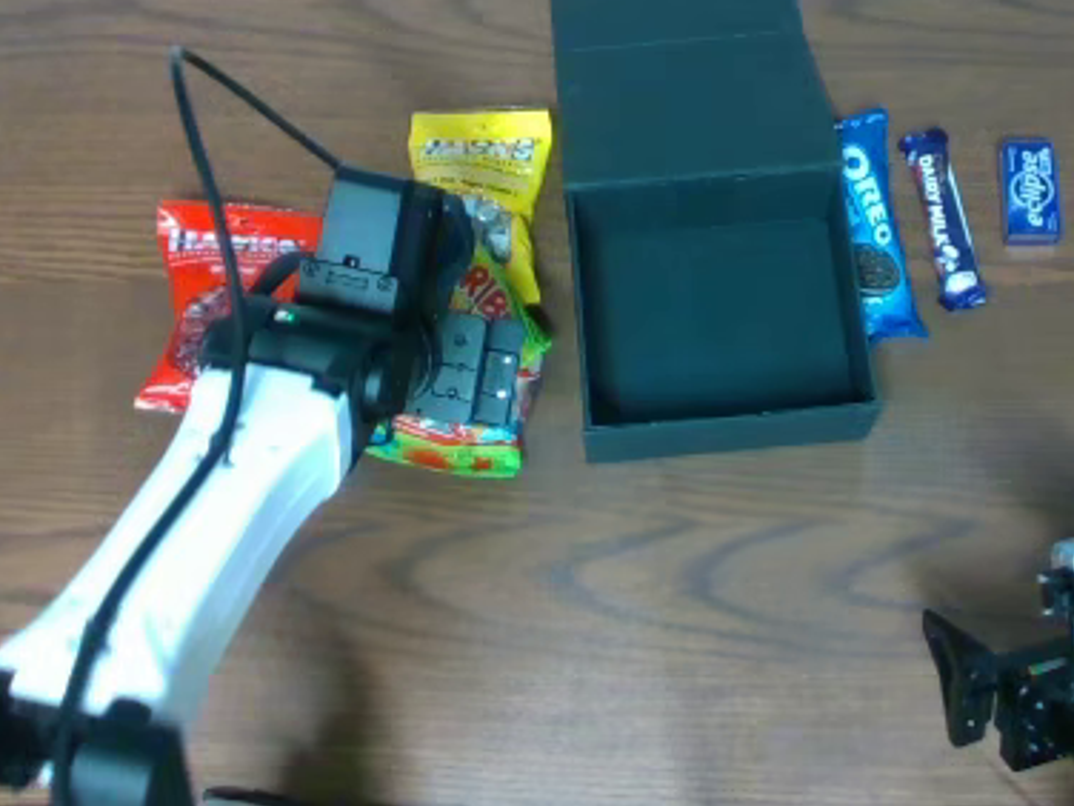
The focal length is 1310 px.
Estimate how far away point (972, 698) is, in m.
0.721
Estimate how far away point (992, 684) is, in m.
0.721
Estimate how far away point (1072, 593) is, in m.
0.812
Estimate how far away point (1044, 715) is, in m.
0.716
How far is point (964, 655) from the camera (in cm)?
72.0
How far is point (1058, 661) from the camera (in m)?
0.713
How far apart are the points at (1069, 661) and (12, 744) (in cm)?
52.0
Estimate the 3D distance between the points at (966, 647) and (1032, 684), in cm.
4.4
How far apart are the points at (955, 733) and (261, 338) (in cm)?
43.9
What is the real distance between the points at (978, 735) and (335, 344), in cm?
42.9
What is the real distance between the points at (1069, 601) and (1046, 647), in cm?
10.4
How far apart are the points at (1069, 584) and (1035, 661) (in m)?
0.115
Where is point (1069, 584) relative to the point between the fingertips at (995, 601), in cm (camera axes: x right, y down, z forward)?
4.7, -1.0, 0.4
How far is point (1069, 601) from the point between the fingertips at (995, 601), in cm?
4.9
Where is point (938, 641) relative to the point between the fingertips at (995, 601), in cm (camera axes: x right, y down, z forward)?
-4.1, 1.9, -2.6
